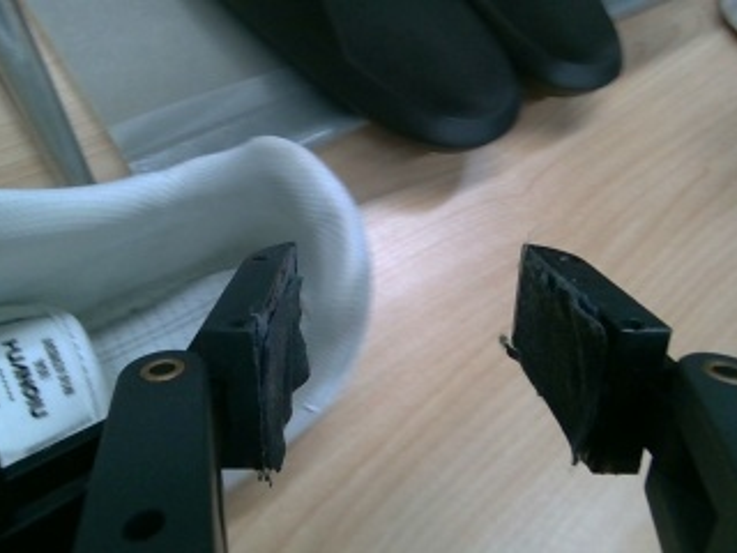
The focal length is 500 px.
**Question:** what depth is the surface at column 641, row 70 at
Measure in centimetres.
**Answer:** 34.0

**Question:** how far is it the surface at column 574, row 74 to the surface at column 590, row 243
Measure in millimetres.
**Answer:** 88

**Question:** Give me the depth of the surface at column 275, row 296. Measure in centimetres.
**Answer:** 8.5

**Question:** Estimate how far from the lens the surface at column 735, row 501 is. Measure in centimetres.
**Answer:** 5.3

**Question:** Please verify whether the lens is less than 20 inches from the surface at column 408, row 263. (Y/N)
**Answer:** Y.

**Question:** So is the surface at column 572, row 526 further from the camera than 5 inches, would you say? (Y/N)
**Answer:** Y.

